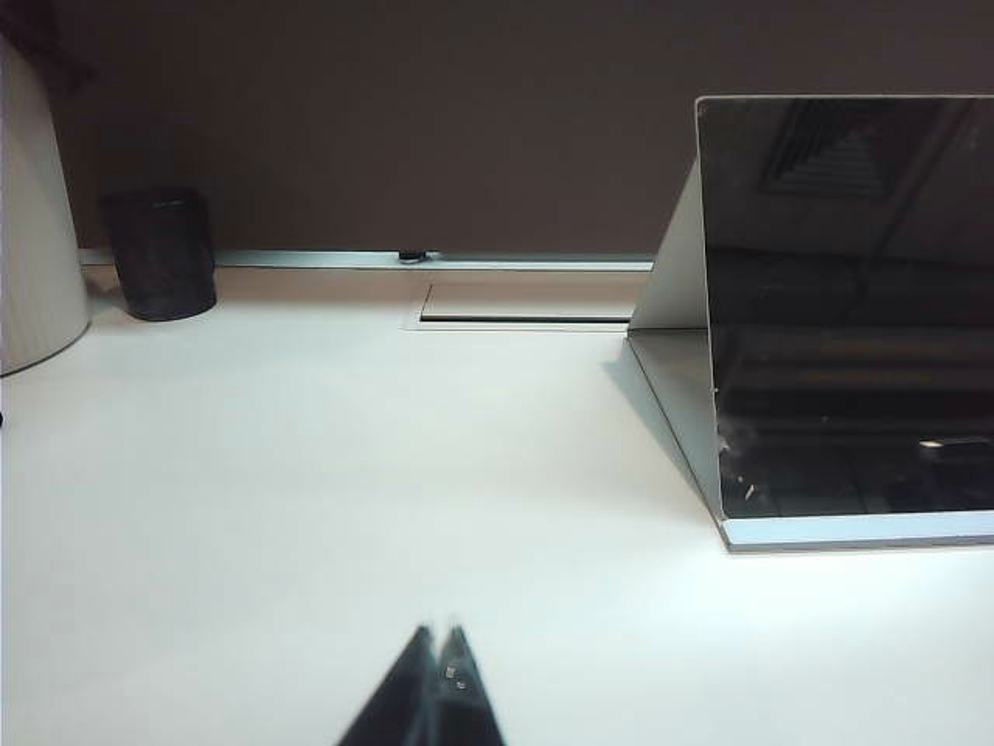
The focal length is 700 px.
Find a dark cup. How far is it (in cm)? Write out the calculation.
Pixel: (160, 250)
Edge pixels: (151, 188), (170, 320)
Size in the image = sqrt((170 - 151)**2 + (320 - 188)**2) = 133 px
True size ~ 10.9 cm
Depth = focal length * true size / size in the image = 700 * 10.9 / 133 = 57.4 cm
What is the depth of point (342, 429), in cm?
44.5
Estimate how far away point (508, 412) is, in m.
0.466
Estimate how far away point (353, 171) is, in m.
0.665
